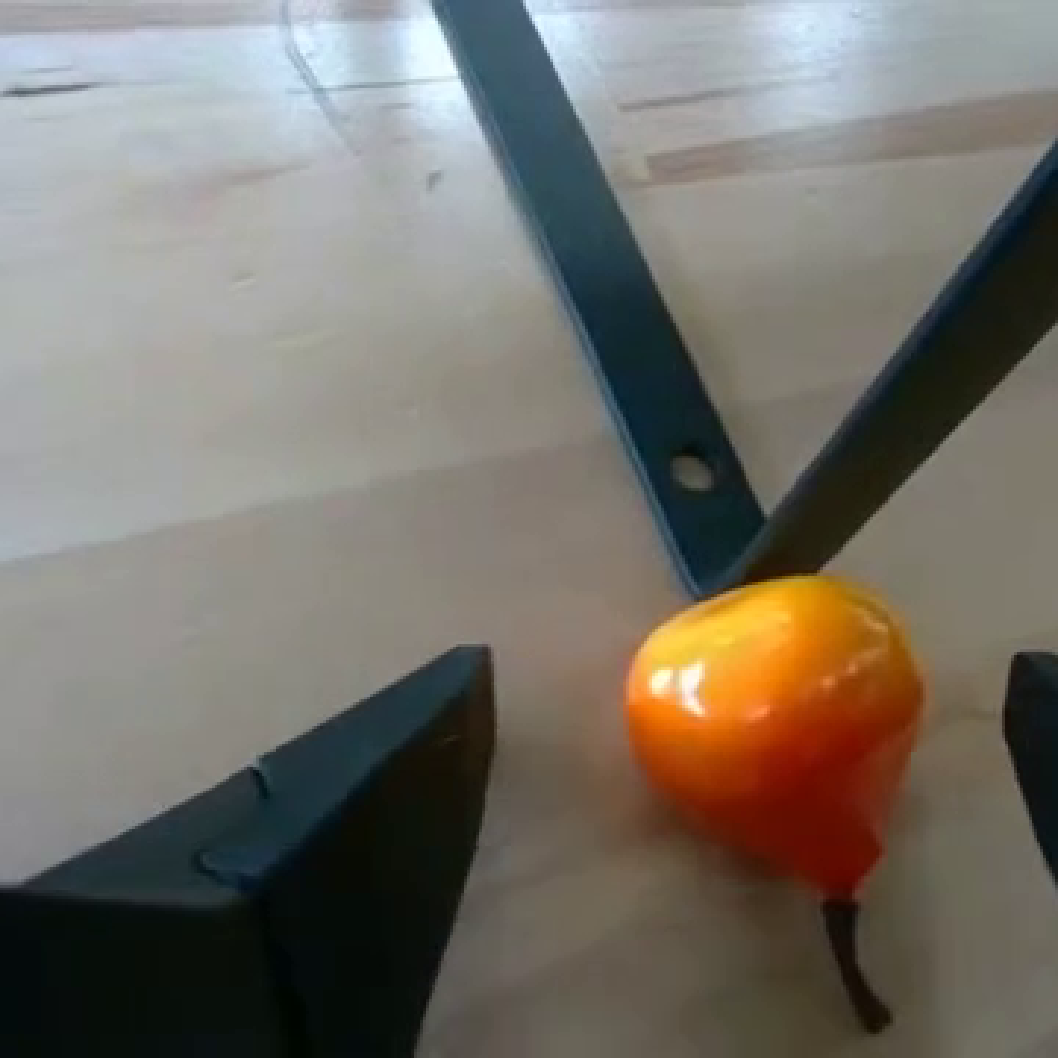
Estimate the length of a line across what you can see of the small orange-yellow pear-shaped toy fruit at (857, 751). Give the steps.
True size ≈ 2.4 cm
Edge pixels: (744, 851), (921, 695)
Apparent size = √((921 - 744)² + (851 - 695)²) = 236 px
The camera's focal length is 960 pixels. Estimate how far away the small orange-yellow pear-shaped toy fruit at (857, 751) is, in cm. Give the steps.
Depth = focal length · true size / apparent size = 960 · 2.4 / 236 = 9.8 cm
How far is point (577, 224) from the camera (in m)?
0.15
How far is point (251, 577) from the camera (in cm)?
11.2
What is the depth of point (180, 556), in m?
0.11
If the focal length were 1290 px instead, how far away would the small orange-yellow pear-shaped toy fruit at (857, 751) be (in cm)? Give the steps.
Depth = focal length · true size / apparent size = 1290 · 2.4 / 236 = 13.1 cm
